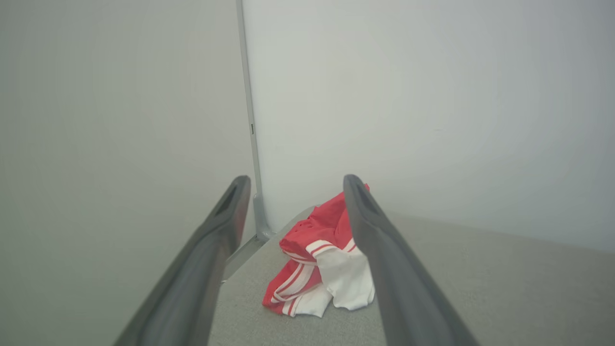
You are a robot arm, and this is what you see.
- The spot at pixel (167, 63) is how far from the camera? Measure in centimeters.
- 57.2 cm.
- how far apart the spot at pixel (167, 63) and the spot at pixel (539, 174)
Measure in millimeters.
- Straight line: 936 mm.
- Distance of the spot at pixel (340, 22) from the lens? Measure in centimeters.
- Depth: 64.2 cm.
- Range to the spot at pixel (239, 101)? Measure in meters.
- 0.806 m or so.
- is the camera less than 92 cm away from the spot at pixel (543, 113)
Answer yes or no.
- Yes
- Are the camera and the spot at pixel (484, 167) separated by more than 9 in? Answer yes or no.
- Yes
